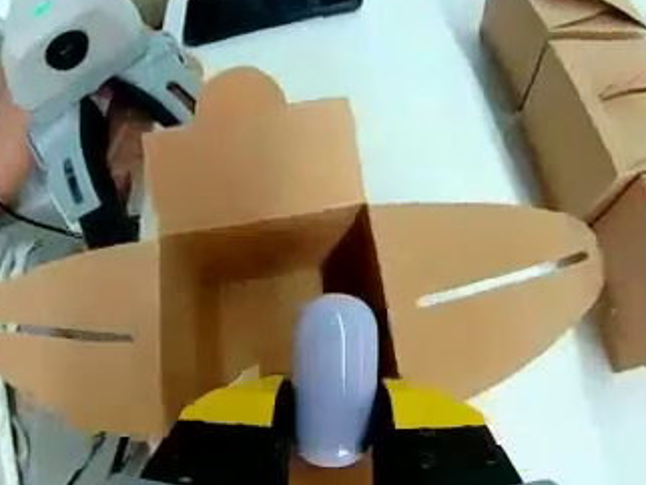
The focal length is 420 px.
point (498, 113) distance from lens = 28.5 centimeters
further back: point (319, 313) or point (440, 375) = Point (440, 375)
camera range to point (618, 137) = 17.5 centimeters
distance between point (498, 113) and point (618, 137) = 12.0 centimeters
